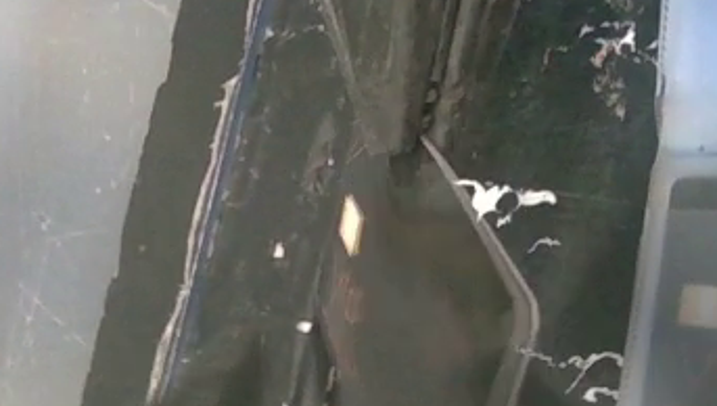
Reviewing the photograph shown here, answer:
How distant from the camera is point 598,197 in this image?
220mm

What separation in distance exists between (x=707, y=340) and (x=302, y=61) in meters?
0.179

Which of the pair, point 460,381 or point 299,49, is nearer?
point 460,381

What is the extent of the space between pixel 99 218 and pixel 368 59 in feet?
0.898

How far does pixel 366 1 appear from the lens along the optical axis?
0.446ft

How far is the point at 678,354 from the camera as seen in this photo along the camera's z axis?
187 mm

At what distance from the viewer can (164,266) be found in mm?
343

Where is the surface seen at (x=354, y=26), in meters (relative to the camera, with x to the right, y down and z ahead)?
(-0.001, -0.027, 0.141)

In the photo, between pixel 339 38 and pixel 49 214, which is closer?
pixel 339 38

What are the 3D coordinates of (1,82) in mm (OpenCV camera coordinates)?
(-196, -66, 500)

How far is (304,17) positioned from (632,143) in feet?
0.473

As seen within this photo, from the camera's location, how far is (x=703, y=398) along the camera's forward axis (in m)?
0.181

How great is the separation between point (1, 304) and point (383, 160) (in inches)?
13.76

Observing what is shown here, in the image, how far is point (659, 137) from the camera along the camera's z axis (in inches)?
7.99

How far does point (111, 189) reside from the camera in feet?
1.263

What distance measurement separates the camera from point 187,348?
1.062 ft

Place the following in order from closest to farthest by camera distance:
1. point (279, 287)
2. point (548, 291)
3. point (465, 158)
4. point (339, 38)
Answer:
point (339, 38)
point (548, 291)
point (465, 158)
point (279, 287)

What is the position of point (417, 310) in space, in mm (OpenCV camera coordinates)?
(8, 15, 128)

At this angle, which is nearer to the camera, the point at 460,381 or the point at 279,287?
the point at 460,381

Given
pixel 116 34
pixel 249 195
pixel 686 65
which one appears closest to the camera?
pixel 686 65

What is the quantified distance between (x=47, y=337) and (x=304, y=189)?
0.164 metres

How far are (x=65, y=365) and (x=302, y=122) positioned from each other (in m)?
0.157

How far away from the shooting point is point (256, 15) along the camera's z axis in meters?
0.336
